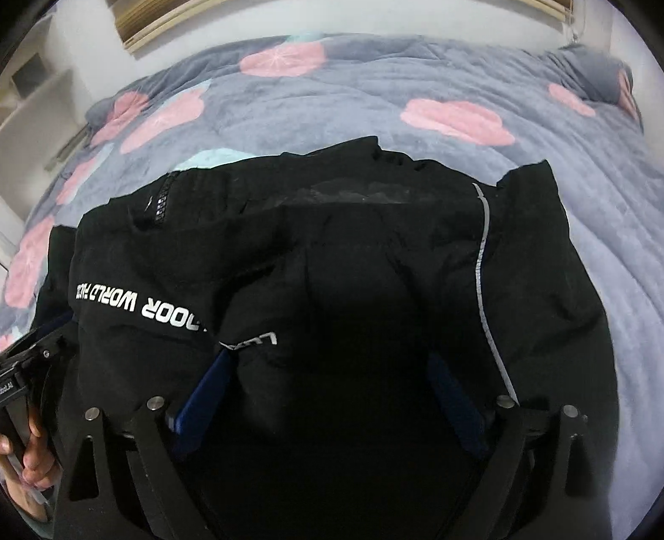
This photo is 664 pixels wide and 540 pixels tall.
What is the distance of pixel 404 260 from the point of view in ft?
0.467

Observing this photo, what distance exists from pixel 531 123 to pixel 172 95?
2.599ft

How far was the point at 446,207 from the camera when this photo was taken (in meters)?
0.148

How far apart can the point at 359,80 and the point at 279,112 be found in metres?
0.157

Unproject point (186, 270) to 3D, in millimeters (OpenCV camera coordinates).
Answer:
(-86, 0, 137)

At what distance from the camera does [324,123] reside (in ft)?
0.918

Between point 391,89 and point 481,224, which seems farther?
point 391,89

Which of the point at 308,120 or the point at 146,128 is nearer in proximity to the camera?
the point at 308,120

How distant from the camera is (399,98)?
1.007ft

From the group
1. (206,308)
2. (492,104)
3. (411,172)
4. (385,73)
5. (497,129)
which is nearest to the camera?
(206,308)

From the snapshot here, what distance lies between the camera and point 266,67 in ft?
1.410

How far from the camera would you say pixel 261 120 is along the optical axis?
1.020ft

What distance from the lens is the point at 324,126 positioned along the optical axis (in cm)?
27.6

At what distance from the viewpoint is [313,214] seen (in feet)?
0.483

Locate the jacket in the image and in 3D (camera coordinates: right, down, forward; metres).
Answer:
(355, 257), at (0.013, -0.007, 0.142)

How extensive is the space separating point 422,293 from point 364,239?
45 millimetres

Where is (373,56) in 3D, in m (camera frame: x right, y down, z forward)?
(0.087, -0.448, 0.403)

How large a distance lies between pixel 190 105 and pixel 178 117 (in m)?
0.042
